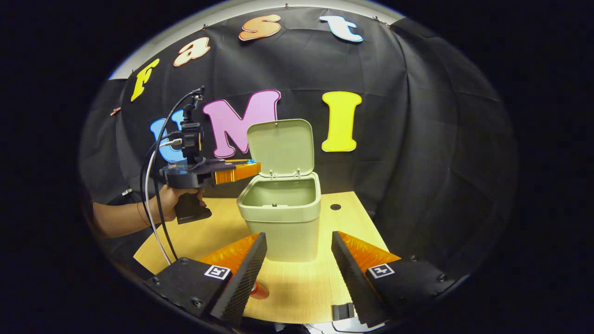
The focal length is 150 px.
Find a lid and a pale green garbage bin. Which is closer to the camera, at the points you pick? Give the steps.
Lid: pixel (279, 138), depth ≈ 40.9 cm
Pale green garbage bin: pixel (279, 197), depth ≈ 52.8 cm
Compare the depths: 40.9 < 52.8
Answer: lid
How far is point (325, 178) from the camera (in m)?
0.725
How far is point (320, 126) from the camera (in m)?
0.573
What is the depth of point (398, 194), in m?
0.619
